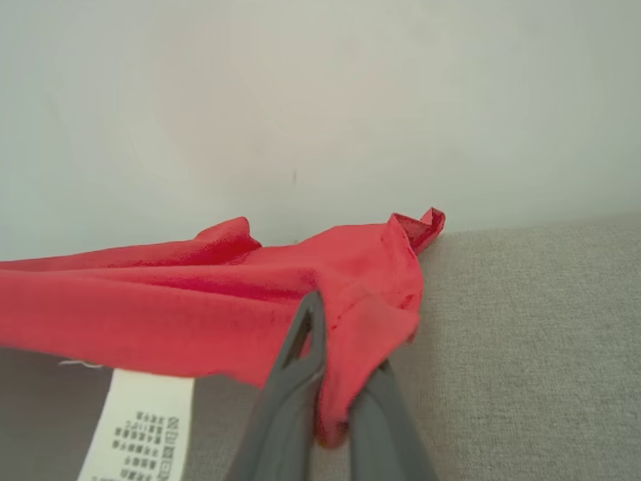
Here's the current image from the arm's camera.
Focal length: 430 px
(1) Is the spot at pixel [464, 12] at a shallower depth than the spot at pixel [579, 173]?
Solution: yep
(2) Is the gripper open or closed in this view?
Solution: Closed on some fabric
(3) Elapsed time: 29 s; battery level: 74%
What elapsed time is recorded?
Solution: 29 s
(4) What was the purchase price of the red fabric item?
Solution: The price of the red fabric item cannot be determined from the photo.
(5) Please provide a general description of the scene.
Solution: A dark gripper reaches in from the bottom of the view and pinches a piece of red fabric, which extends to the left. A white label with printed text hangs below the fabric. Behind it are a grey textured surface and a plain, pale background.
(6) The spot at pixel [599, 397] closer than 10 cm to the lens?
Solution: nope
